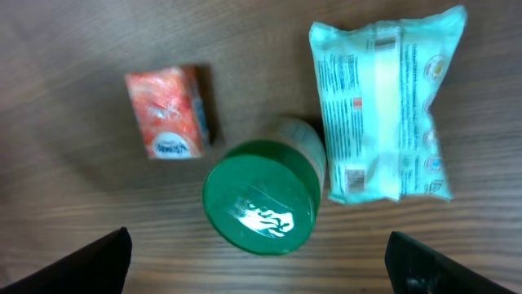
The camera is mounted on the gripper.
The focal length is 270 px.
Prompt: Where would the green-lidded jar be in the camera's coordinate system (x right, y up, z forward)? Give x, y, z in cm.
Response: (0.3, -2.0, 13.8)

